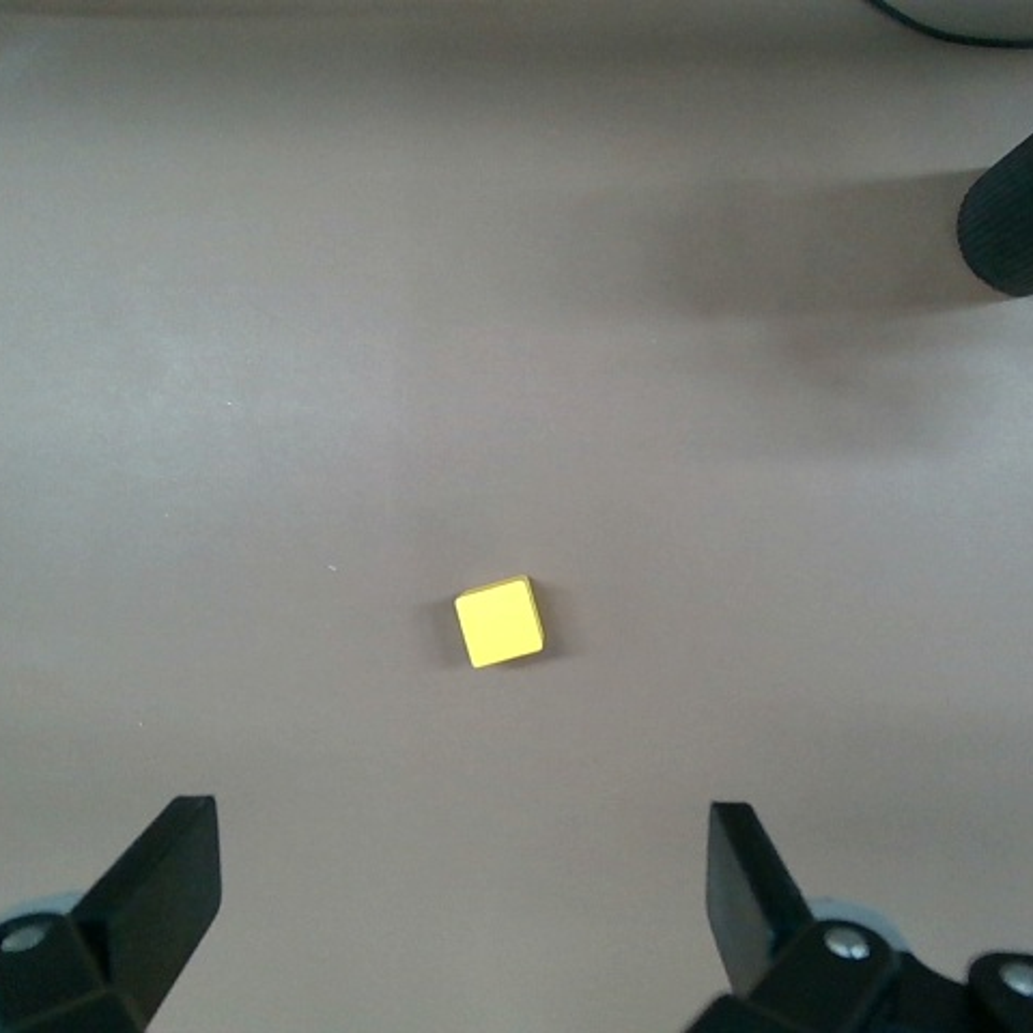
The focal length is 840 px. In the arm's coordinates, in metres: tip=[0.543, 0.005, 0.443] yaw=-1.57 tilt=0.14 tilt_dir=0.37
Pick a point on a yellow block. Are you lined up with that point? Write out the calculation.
Yellow block: at (500, 614)
Spot straight below the gripper: (535, 617)
Offset right in the picture ≈ -0.023 m
Offset up in the picture ≈ 0.003 m
Picture right, in the arm's axes = (cos(yaw), sin(yaw)) = (cos(-1.57), sin(-1.57)) = (0.001, -1.000)
Picture up, in the arm's axes = (-sin(yaw), cos(yaw)) = (1.000, 0.001)
Move = offset right × picture right + offset up × picture up = -0.023 × (0.001, -1.000) + 0.003 × (1.000, 0.001) = (0.003, 0.023) m
New position = tip + move = (0.543, 0.005) + (0.003, 0.023) = (0.546, 0.028) m
Length of the move = √(0.003² + 0.023²) = 0.023 m
Lined up (within 0.02 m)? 0.023 ≥ 0.02, so no
